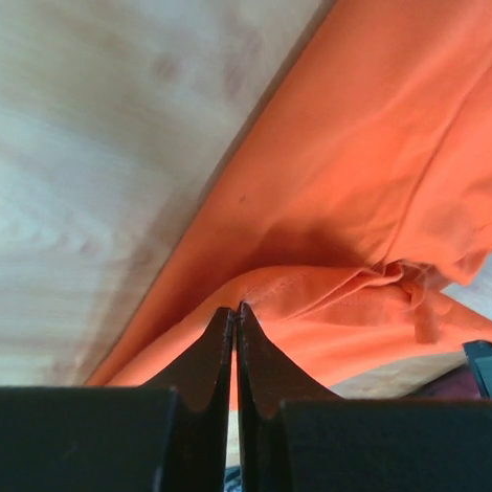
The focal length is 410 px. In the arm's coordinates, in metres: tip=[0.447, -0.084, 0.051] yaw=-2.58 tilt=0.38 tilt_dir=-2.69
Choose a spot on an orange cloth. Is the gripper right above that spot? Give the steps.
Orange cloth: pixel (403, 154)
Going straight down, the gripper lands at: (206, 248)
Error right in the picture ≈ 0.087 m
Error up in the picture ≈ 0.023 m
Picture right, in the arm's axes = (cos(yaw), sin(yaw)) = (cos(-2.58), sin(-2.58)) = (-0.846, -0.533)
Picture up, in the arm's axes = (-sin(yaw), cos(yaw)) = (0.533, -0.846)
Move = error right × picture right + error up × picture up = 0.087 × (-0.846, -0.533) + 0.023 × (0.533, -0.846) = (-0.061, -0.066) m
New position = tip + move = (0.447, -0.084) + (-0.061, -0.066) = (0.386, -0.150) m
Length of the move = √((-0.061)² + (-0.066)²) = 0.090 m
Lined up (within 0.02 m)? 0.090 ≥ 0.02, so no
